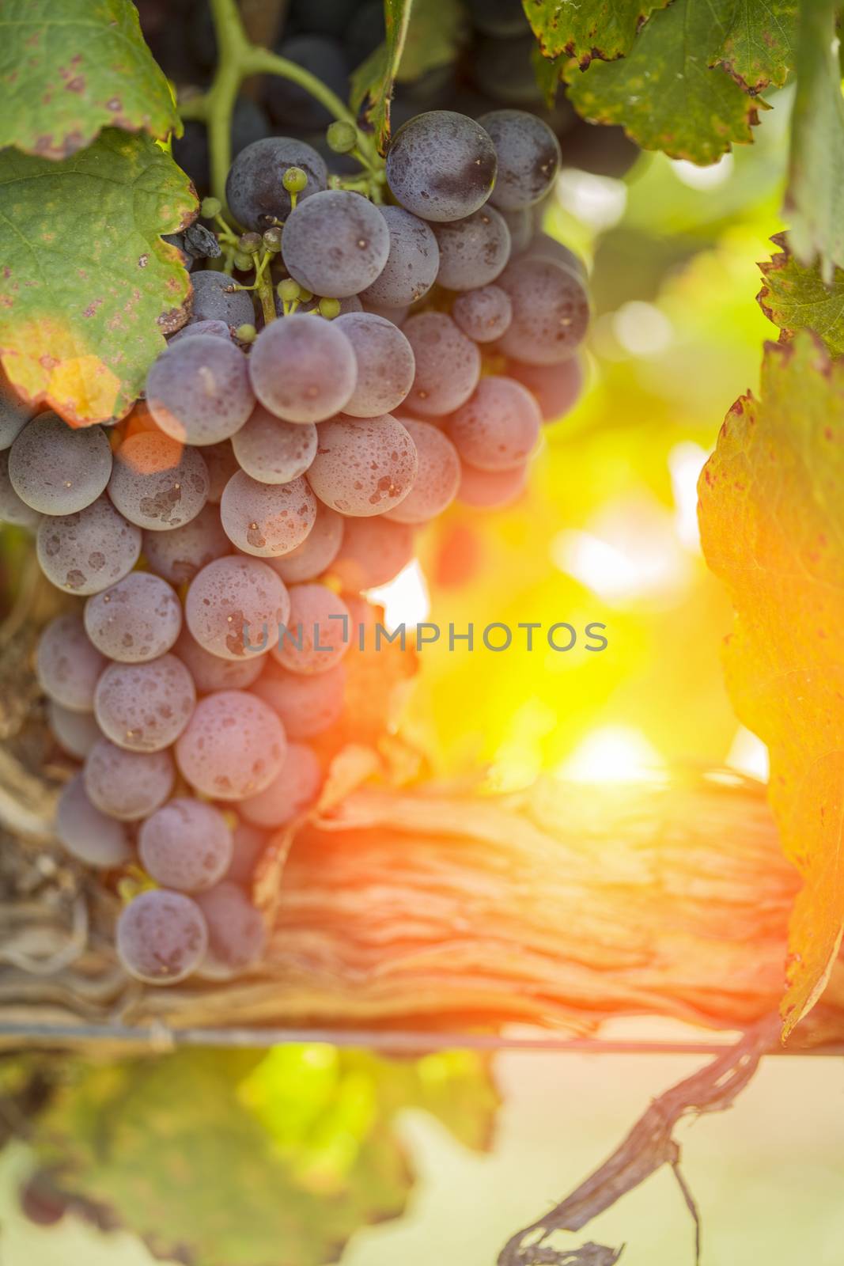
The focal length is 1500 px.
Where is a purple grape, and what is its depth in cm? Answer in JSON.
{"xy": [200, 390], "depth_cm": 19.0}
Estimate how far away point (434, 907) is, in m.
0.253
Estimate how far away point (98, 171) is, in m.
0.198
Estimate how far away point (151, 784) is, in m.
0.227
